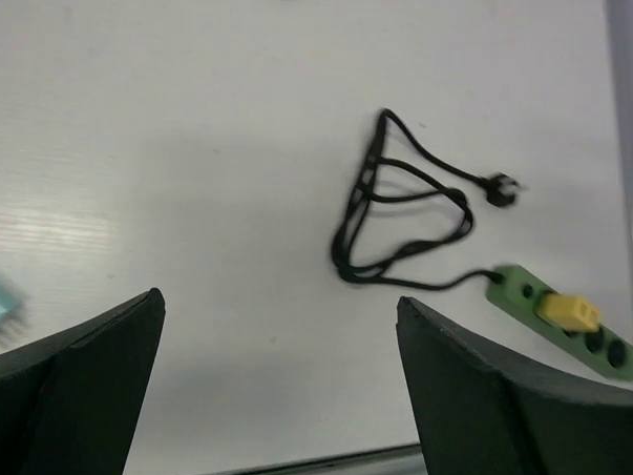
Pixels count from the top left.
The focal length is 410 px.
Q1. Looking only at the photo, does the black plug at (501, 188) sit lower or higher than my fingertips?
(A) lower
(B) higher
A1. B

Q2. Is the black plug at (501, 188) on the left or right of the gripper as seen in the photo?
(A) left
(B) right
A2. B

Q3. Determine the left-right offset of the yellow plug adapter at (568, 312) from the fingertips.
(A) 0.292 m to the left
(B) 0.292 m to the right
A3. B

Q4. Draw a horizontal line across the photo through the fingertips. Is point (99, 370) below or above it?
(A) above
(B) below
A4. B

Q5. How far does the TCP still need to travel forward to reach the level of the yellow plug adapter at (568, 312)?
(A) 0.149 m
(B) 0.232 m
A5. A

